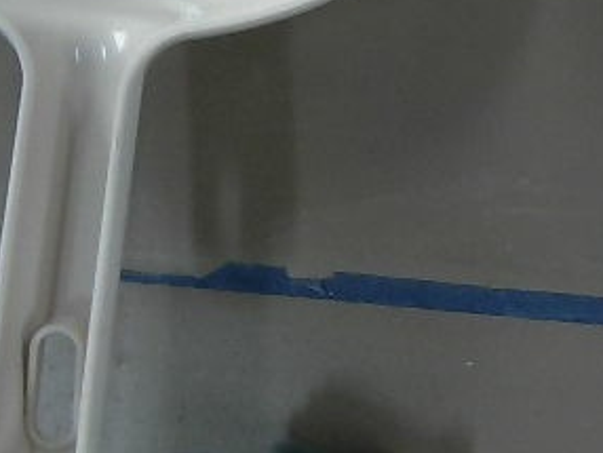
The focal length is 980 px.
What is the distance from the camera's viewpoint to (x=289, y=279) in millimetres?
345

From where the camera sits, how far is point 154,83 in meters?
0.336

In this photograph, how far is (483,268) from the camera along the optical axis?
33.8 cm

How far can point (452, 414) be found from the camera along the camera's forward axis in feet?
1.147

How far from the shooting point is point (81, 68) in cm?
27.9

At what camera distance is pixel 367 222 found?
1.110 ft

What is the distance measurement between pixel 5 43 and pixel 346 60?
0.114m

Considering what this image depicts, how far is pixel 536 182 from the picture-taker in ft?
1.082

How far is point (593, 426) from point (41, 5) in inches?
9.02

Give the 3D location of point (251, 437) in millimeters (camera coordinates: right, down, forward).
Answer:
(-16, 73, 359)

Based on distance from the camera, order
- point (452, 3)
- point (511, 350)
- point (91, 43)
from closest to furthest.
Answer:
point (91, 43) < point (452, 3) < point (511, 350)

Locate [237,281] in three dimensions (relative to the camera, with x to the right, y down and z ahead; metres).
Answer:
(-0.022, 0.018, 0.347)

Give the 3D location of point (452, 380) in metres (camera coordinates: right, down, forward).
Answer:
(0.053, 0.054, 0.347)

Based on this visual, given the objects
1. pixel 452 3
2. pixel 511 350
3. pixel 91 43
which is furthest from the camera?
pixel 511 350

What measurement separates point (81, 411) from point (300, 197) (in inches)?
3.97

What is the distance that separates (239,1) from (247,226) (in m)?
0.085

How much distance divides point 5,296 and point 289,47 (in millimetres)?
120

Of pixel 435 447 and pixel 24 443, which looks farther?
pixel 435 447

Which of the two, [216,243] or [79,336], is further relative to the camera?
[216,243]

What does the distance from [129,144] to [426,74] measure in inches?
4.08

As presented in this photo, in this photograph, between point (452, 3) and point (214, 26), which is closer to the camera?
point (214, 26)

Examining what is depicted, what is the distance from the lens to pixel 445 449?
1.157 ft

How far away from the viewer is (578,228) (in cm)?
33.1
